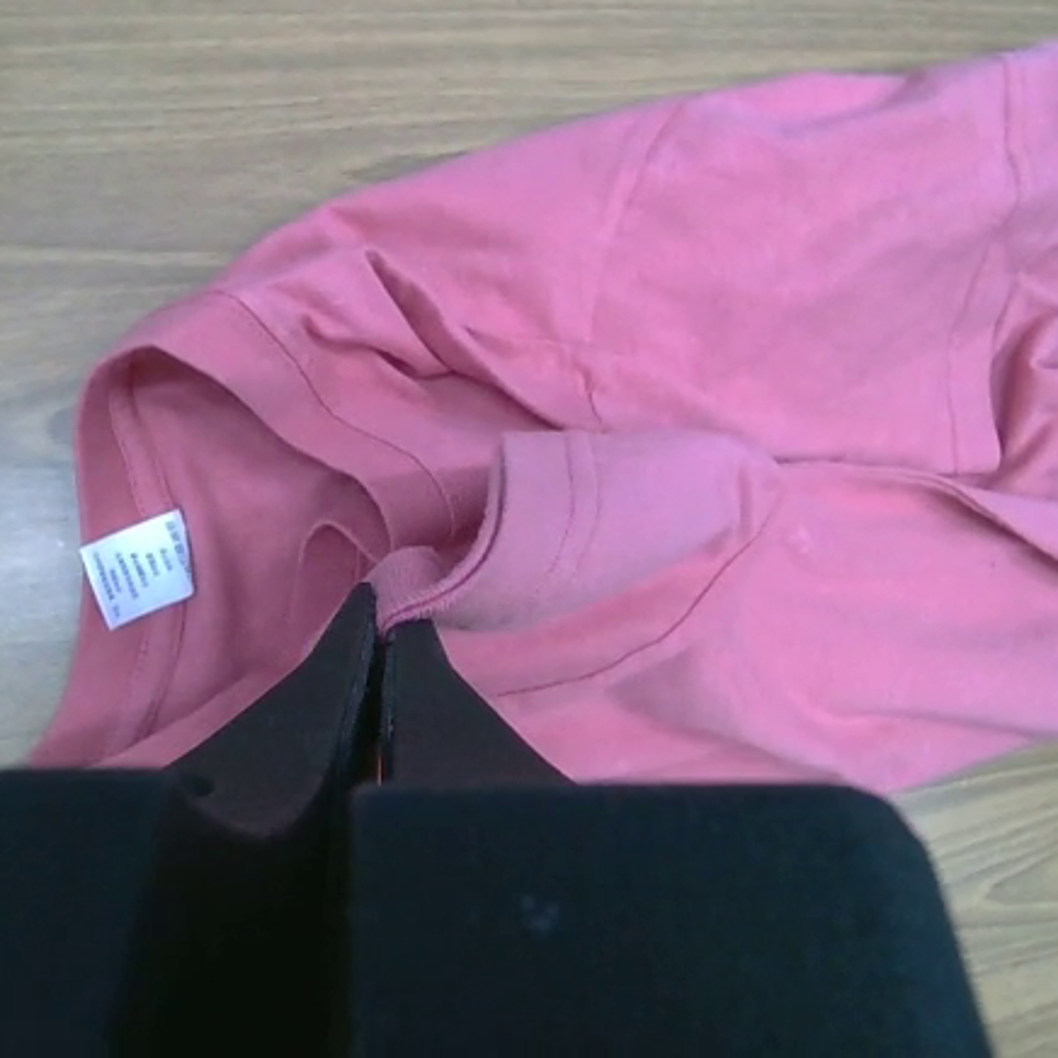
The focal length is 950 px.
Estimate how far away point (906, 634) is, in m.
0.328
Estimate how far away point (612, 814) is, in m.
0.033
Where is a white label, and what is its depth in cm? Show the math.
Position in the image: (132, 571)
Endpoints: (93, 589), (188, 551)
Size in pixels = √((188 - 93)² + (589 - 551)²) = 102 px
Actual size ≈ 2.9 cm
Depth = focal length × actual size / size in pixels = 950 × 2.9 / 102 = 27.0 cm
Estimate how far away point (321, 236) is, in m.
0.298
